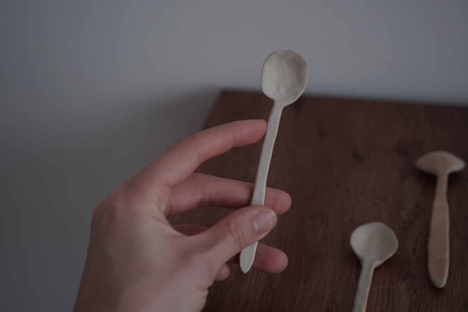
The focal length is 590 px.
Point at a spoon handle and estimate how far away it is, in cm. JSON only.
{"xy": [261, 179], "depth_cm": 34.4}
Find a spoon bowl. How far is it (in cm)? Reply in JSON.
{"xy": [284, 76], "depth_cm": 36.2}
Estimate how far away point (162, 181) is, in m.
0.301
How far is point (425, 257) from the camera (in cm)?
36.9
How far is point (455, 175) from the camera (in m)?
0.435
